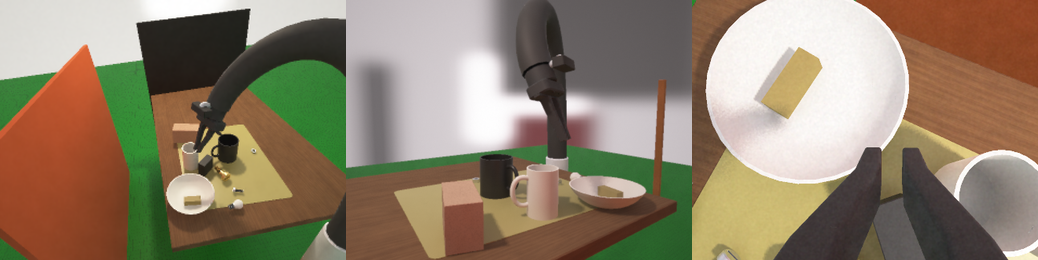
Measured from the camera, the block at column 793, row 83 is 28.9 cm away.
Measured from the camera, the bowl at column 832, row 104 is 31.0 cm away.
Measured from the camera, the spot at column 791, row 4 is 29.6 cm away.
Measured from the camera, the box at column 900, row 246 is 23.2 cm away.
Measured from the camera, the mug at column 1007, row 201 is 26.5 cm away.
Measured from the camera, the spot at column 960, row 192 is 29.3 cm away.
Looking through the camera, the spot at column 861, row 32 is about 30.2 cm away.
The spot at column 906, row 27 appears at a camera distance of 98.0 cm.
